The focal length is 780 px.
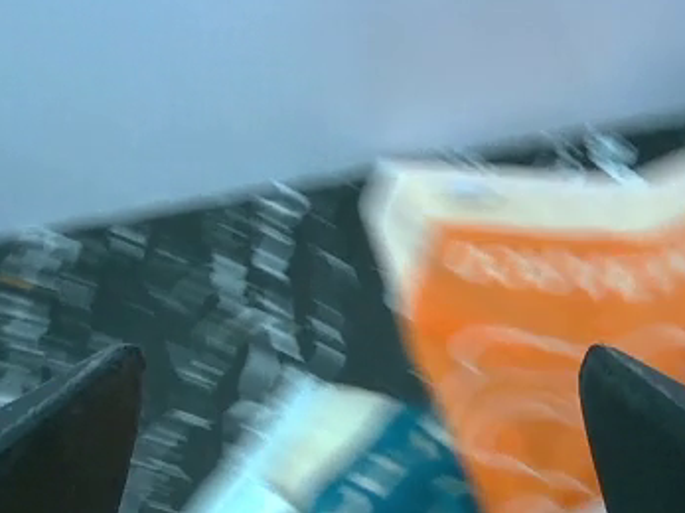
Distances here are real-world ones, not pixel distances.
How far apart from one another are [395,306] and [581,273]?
12.4 centimetres

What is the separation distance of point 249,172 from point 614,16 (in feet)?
0.975

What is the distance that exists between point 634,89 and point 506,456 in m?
0.303

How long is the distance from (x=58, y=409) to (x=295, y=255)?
469mm

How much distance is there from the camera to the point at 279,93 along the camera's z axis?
56.4cm

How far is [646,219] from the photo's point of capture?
490mm

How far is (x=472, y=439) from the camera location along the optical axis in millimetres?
415

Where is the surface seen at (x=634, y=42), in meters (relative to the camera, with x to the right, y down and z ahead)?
(0.200, -0.147, 0.523)

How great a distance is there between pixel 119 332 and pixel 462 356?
263 mm

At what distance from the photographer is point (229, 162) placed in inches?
24.44

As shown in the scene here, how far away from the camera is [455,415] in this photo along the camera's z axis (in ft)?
1.433

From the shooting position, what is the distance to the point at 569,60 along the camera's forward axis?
1.759 feet

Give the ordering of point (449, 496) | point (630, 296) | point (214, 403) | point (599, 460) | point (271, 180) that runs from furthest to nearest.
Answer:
point (271, 180)
point (214, 403)
point (630, 296)
point (449, 496)
point (599, 460)

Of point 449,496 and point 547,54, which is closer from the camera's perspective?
point 449,496

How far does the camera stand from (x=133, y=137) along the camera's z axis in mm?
601

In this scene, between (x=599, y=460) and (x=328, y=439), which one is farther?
(x=328, y=439)

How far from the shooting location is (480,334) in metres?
0.478

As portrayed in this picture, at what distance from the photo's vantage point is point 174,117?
58.4 cm

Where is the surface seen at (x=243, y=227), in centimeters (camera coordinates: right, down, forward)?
(-7.7, -2.2, 61.4)

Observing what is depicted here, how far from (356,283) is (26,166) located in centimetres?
29.1

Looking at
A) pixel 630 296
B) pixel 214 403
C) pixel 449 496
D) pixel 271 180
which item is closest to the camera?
pixel 449 496

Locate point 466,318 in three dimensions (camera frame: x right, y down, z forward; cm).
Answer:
(7.9, 3.9, 48.8)

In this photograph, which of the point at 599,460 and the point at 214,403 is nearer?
the point at 599,460
